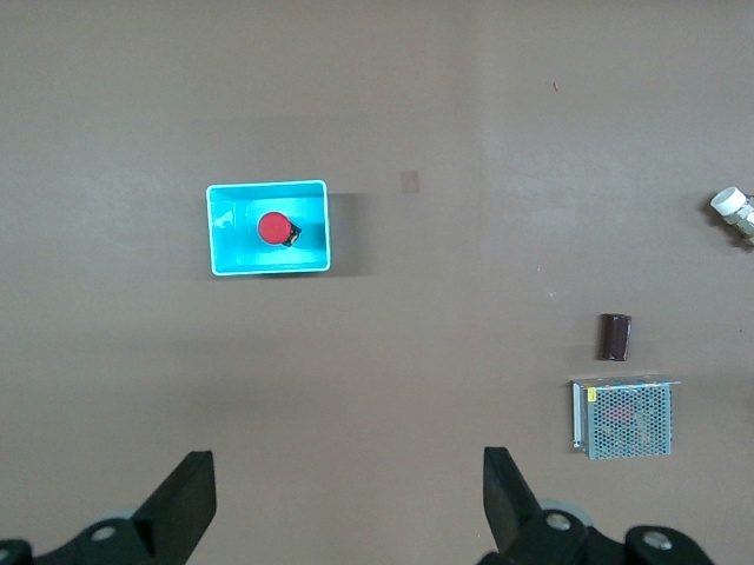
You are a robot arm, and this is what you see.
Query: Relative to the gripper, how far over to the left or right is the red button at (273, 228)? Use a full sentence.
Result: The left/right displacement of the red button at (273, 228) relative to the tool tip is 11.7 cm to the left.
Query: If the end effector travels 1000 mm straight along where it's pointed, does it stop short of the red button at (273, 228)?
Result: No.
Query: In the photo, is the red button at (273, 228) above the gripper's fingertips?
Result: Yes.
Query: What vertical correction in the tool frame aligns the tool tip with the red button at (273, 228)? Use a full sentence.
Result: The up/down offset of the red button at (273, 228) from the tool axis, in the end effector's frame, is 9.8 cm up.
